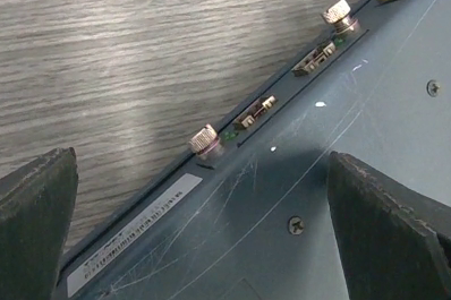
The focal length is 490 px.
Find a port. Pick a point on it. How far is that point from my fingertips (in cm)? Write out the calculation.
Where the fingertips would meet: pixel (200, 162), depth ≈ 14.9 cm
Port: pixel (263, 105), depth ≈ 16.2 cm
Ahead = object depth - fingertip depth = 16.2 - 14.9 = 1.3 cm
Right of the fingertips ≈ 2.1 cm
Down from the fingertips ≈ -1.7 cm
Distance = √(ahead² + right² + down²) = √(1.3² + 2.1² + (-1.7)²) = 3.0 cm
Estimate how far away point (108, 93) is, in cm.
17.6
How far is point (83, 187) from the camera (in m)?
0.172
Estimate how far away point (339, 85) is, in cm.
15.7
